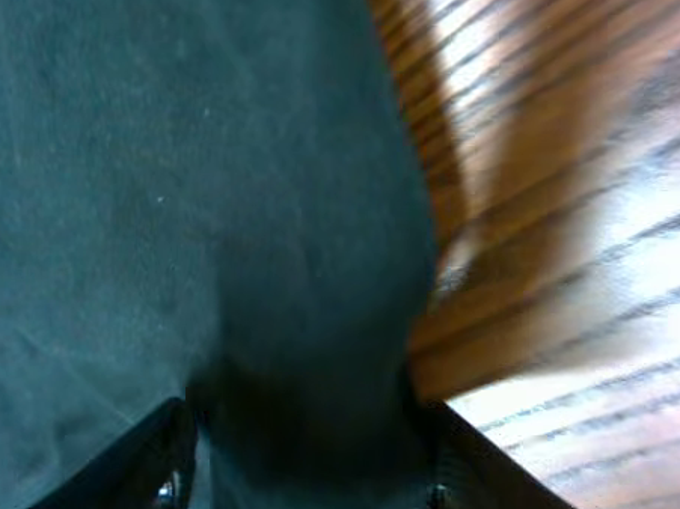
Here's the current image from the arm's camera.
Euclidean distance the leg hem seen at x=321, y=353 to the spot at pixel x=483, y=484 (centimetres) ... 3.7
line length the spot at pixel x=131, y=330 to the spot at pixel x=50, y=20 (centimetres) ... 5.9
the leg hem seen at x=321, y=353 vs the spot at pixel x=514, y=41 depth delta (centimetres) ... 2.3
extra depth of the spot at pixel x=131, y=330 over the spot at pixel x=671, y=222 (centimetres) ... 2.2
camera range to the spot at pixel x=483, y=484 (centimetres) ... 6.4
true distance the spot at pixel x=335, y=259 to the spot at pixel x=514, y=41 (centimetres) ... 4.2
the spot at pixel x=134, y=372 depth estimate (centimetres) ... 10.3
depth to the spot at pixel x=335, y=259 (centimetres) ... 8.4
